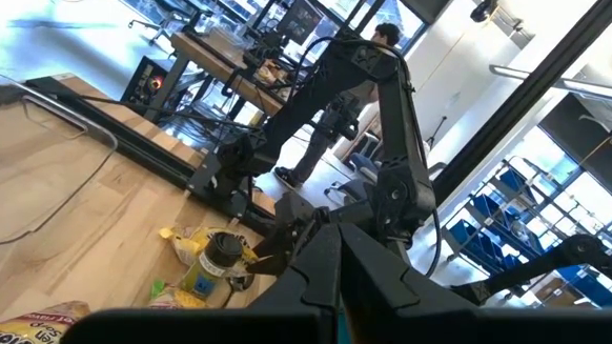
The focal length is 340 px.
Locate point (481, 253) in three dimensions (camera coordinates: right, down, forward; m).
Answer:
(2.235, 1.035, 4.265)

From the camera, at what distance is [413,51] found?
434.6 centimetres

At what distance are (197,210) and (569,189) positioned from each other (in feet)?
17.457

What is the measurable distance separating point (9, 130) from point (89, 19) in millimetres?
3929

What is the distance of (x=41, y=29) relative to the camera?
9.204 feet

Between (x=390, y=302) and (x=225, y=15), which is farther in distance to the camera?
(x=225, y=15)

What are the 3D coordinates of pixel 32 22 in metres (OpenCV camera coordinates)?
(-2.232, -1.216, 2.813)

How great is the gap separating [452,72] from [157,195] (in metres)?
4.437

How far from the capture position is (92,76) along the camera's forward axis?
8.843ft

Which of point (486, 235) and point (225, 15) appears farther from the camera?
point (486, 235)

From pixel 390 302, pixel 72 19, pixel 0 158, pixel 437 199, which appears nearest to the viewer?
pixel 390 302

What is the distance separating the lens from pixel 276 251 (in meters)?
0.508

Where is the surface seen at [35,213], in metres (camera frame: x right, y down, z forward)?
(-0.337, 0.051, 0.424)

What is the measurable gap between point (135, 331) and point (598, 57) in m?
4.714

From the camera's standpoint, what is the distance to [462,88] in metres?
4.282

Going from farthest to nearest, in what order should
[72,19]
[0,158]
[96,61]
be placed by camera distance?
[72,19], [96,61], [0,158]

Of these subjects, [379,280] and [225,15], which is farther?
[225,15]

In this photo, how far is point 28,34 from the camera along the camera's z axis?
2.622 meters

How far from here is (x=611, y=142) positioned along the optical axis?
4369 mm

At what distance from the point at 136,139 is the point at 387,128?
0.505 metres

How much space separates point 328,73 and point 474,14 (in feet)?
14.730

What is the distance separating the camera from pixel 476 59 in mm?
4218

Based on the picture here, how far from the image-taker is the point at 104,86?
266.8cm
